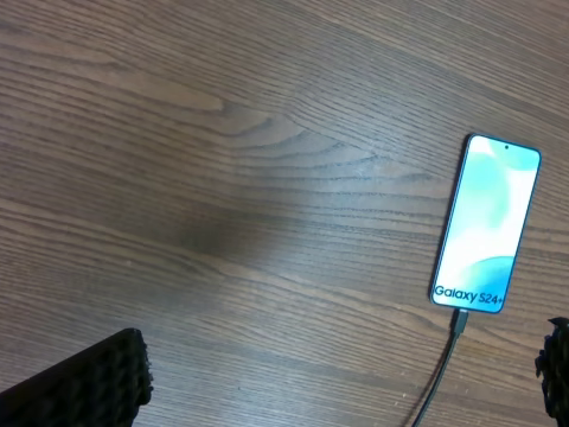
Along its longest axis, how long is the phone?
[A] 0.155 m
[B] 0.094 m
[C] 0.057 m
-> A
